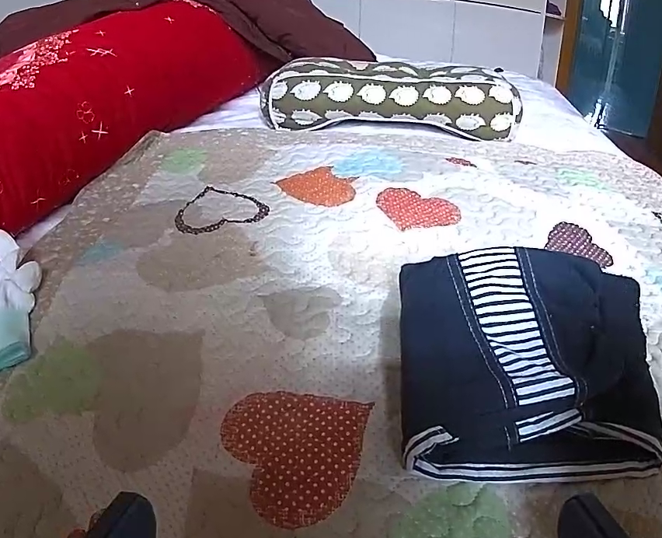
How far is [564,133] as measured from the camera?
2.718 ft

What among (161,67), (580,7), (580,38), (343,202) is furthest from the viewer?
(580,38)

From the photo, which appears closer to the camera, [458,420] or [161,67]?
[458,420]

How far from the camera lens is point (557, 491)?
0.225 meters

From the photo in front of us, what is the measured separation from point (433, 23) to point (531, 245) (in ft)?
6.111

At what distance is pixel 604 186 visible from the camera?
1.911 ft

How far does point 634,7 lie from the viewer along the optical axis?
7.968 ft

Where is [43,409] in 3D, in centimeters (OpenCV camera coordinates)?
(-20.2, 8.7, 27.9)

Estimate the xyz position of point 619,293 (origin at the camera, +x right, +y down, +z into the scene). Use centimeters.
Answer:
(19.9, 1.0, 29.0)

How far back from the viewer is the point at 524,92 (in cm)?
112.0

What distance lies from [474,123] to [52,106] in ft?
1.966

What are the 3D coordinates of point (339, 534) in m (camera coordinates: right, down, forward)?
(0.003, 0.130, 0.211)

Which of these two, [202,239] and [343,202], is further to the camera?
[343,202]

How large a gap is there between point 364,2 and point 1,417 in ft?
6.958

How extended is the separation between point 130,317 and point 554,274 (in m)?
0.316

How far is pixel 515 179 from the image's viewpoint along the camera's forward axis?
1.944 feet

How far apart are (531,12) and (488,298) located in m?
2.175

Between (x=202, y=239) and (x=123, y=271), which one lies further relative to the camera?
(x=202, y=239)

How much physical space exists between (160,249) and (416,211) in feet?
0.851

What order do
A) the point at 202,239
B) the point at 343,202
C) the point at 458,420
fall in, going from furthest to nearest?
the point at 343,202 → the point at 202,239 → the point at 458,420

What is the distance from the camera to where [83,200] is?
57.6 cm

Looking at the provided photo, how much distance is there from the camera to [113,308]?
1.212 feet

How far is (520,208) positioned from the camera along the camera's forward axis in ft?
1.664
